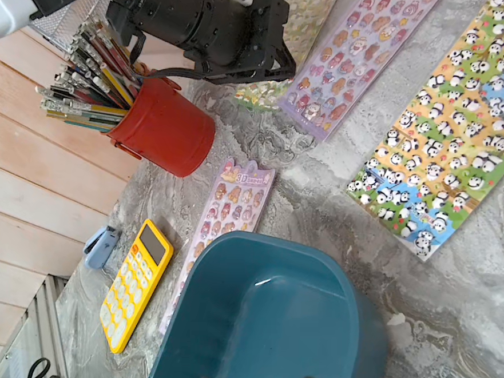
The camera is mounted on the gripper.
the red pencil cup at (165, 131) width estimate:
111 millimetres.
